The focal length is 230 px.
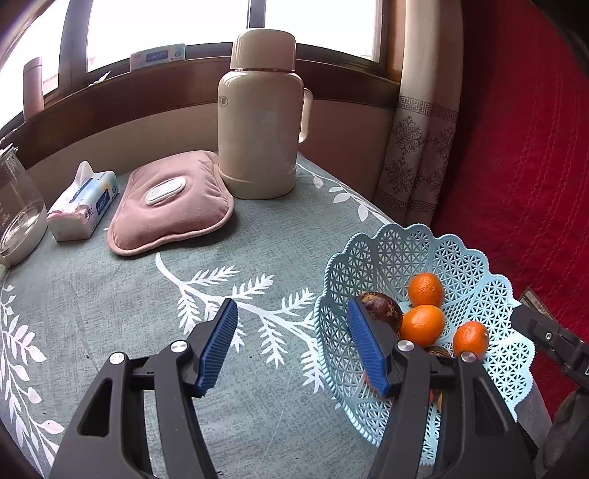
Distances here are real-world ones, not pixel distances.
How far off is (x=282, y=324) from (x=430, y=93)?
824 mm

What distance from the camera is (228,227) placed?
0.259 meters

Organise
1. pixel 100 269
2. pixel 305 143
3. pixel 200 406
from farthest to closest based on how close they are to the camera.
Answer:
pixel 305 143 > pixel 100 269 > pixel 200 406

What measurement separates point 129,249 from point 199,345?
205 millimetres

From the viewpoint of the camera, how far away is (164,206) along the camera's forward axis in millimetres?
238

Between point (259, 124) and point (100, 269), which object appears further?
point (259, 124)

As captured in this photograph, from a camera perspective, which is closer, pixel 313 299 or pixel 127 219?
pixel 313 299

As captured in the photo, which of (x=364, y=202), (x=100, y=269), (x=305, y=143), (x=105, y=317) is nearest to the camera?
(x=105, y=317)

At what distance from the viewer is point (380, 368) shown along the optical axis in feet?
0.219

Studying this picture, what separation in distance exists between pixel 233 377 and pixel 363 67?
0.964 m

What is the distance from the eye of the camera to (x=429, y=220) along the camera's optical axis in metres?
0.836

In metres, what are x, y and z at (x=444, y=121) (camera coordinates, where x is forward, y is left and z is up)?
(0.602, -0.558, 0.447)

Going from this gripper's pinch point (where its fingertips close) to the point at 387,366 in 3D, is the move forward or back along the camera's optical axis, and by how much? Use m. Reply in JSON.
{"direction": "back", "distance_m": 0.065}

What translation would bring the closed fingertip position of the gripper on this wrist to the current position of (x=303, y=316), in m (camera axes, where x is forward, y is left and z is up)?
(0.058, -0.010, -0.028)

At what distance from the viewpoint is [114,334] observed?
146 mm

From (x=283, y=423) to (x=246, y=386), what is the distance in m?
0.039

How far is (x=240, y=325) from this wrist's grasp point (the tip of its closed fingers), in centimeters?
7.0

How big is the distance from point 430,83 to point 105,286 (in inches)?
37.17

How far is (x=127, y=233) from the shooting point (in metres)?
0.213

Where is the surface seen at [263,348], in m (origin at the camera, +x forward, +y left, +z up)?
(0.163, 0.023, -0.083)

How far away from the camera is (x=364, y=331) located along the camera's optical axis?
9.0cm

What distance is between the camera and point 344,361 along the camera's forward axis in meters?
0.132

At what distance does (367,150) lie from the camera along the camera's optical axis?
0.766 metres

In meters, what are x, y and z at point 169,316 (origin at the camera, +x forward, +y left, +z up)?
(0.171, 0.108, -0.064)

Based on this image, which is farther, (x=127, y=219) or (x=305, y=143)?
(x=305, y=143)

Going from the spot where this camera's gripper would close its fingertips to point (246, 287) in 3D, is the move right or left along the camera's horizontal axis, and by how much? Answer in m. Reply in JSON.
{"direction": "left", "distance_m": 0.042}

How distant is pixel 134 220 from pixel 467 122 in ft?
3.520
